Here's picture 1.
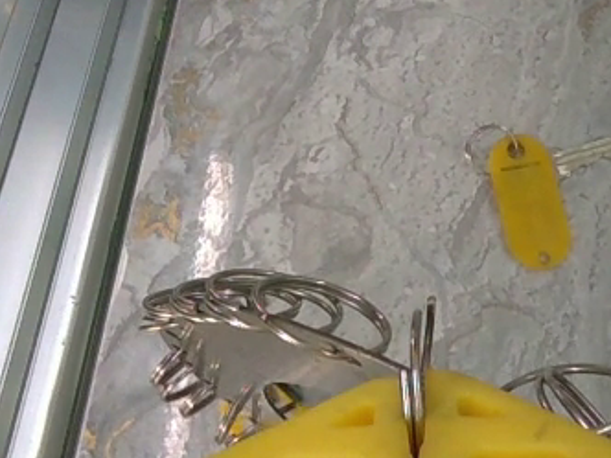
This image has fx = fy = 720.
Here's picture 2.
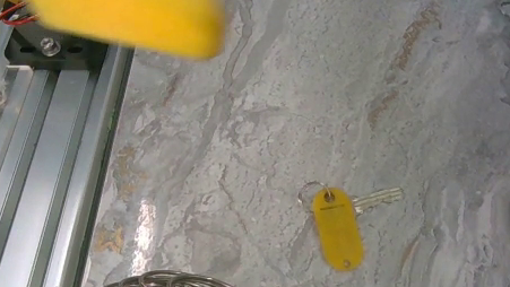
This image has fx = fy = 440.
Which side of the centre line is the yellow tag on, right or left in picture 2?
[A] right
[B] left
[A]
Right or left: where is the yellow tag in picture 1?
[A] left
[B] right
[B]
